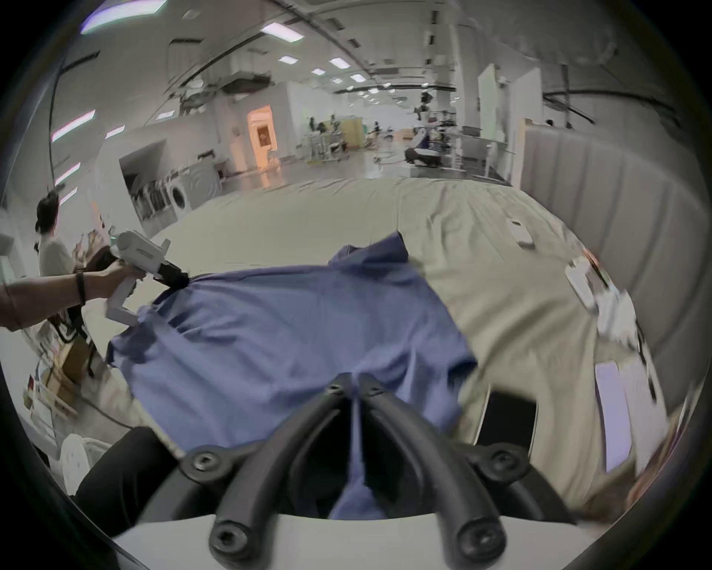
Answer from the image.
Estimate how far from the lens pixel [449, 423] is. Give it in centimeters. 17.8
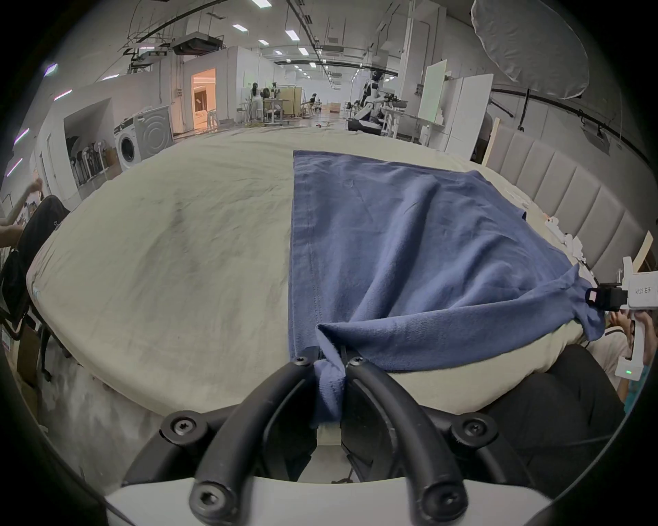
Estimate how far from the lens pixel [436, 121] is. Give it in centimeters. 266.8
